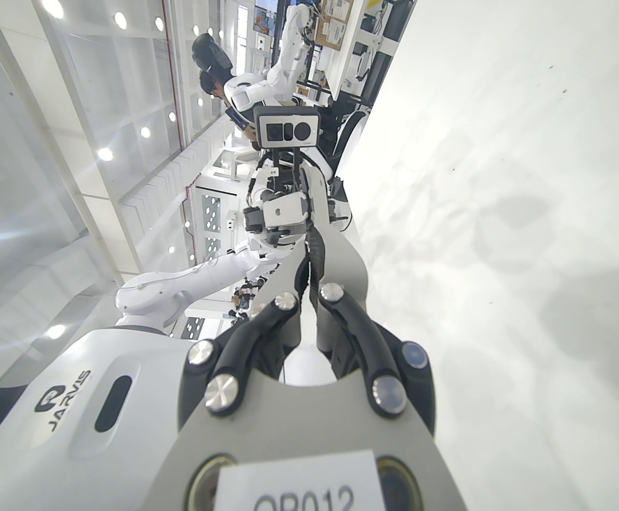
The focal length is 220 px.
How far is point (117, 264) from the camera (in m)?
3.85
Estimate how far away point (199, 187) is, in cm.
529.9
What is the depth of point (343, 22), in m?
1.26
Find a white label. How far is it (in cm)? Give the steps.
Pixel: (331, 481)
Opposite edges: (218, 480), (378, 480)
Size in the image = 378 − 218 = 160 px
True size ≈ 3.3 cm
Depth = focal length × true size / size in the image = 220 × 3.3 / 160 = 4.5 cm
